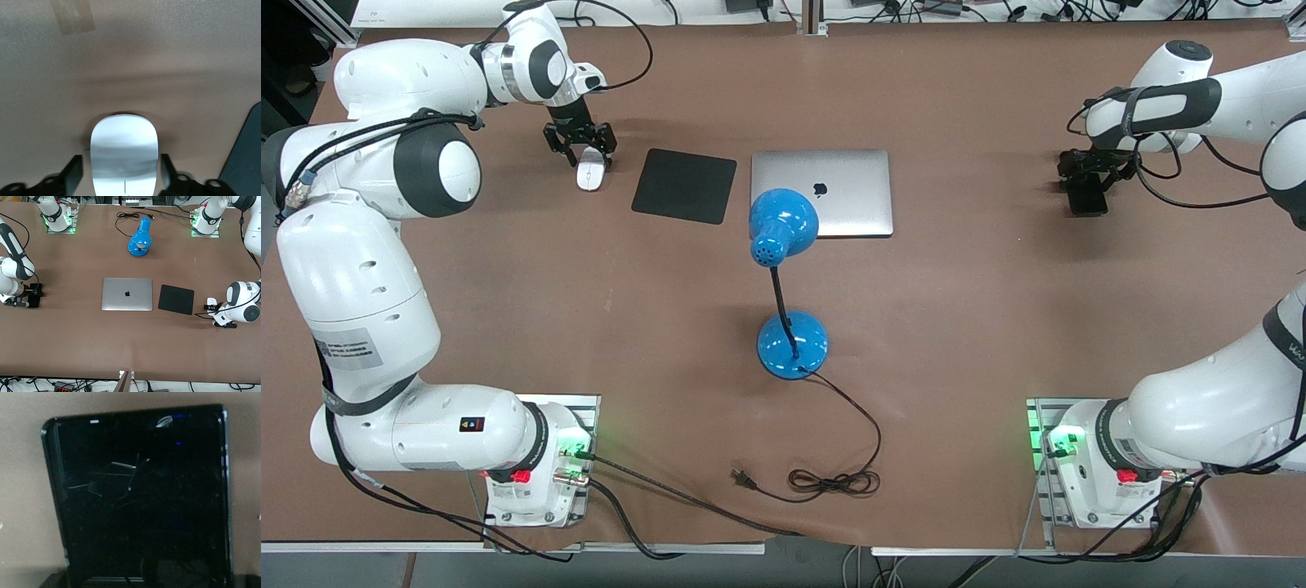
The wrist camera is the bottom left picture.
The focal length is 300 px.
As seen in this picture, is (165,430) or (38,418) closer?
(165,430)

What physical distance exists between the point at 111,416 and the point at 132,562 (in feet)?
0.192

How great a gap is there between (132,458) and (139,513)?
0.022m

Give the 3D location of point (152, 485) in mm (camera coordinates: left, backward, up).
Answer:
(-8, -114, 2)

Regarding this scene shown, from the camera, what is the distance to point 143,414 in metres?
0.108

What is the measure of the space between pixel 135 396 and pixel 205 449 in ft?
0.117

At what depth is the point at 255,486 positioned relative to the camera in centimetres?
12.2

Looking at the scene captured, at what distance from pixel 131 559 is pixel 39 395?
7.5 cm

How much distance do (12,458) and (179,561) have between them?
8.2 cm

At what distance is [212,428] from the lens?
0.340ft

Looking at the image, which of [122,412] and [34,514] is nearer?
[122,412]

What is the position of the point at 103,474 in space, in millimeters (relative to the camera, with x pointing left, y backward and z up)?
(10, -117, 6)

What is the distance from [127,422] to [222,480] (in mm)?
41

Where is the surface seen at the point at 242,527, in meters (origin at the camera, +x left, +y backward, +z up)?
(-0.049, -0.129, -0.017)

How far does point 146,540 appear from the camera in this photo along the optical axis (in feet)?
0.400

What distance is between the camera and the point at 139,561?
125 millimetres

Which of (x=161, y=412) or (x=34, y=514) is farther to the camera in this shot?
(x=34, y=514)

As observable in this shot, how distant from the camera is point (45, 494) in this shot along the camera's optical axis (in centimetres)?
13.9

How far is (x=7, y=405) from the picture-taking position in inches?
5.08

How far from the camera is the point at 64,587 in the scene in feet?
0.517

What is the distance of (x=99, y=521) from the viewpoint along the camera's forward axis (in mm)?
123

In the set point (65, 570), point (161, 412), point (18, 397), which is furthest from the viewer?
point (65, 570)

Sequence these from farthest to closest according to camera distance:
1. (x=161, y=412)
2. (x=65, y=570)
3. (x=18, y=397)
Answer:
(x=65, y=570), (x=18, y=397), (x=161, y=412)
